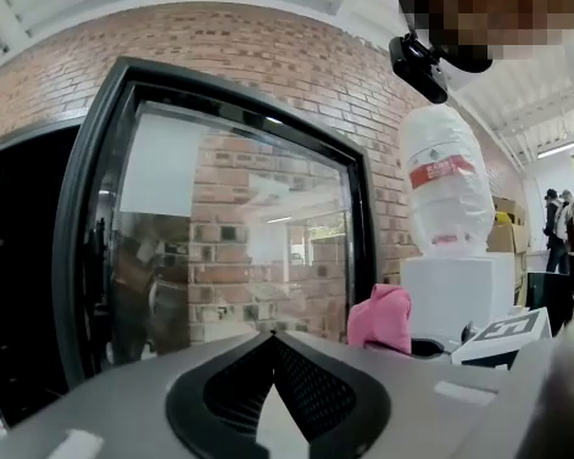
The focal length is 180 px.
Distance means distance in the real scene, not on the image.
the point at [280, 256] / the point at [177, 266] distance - 11.9 cm
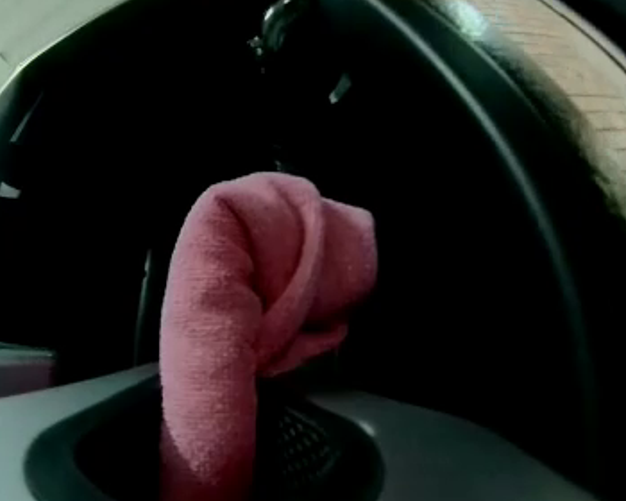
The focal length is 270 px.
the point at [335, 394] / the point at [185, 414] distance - 4.3 cm
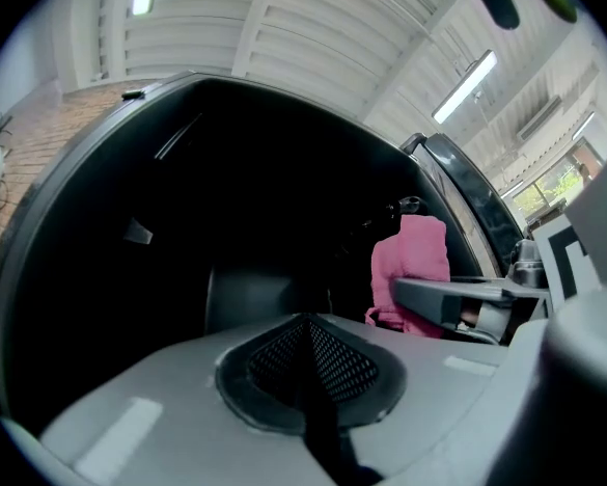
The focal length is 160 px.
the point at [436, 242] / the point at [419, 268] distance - 2.9 cm
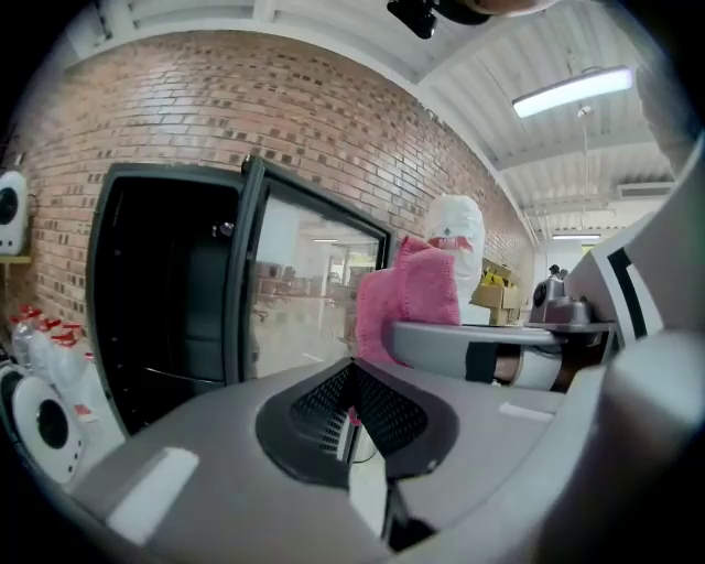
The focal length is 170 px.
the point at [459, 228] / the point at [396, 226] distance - 36.1 cm
